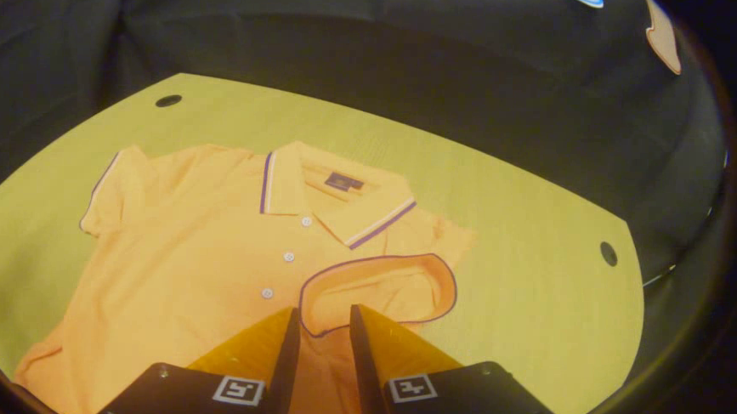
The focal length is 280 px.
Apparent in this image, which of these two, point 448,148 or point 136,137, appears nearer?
point 136,137

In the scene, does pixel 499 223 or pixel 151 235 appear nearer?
pixel 151 235

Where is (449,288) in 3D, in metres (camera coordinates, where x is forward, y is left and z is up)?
(0.200, -0.065, -0.072)

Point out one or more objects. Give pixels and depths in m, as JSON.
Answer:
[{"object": "desk", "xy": [526, 288], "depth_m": 0.250}, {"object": "shirt", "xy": [203, 280], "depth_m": 0.178}]

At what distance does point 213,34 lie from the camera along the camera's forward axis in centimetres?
41.7

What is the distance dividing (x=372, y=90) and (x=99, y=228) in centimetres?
47.3

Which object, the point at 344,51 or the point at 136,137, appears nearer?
the point at 136,137

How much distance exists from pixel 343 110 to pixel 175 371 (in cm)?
48.4

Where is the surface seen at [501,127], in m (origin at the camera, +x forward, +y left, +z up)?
(0.416, -0.236, 0.149)

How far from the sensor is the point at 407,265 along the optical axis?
21.4 centimetres

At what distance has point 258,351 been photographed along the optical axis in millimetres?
96

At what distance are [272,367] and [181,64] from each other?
29.11 inches

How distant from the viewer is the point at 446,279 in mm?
205

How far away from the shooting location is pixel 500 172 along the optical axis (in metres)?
0.419

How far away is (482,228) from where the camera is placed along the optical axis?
307 mm

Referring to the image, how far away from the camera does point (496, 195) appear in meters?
0.363

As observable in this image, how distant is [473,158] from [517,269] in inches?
9.24

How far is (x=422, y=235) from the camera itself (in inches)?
10.90
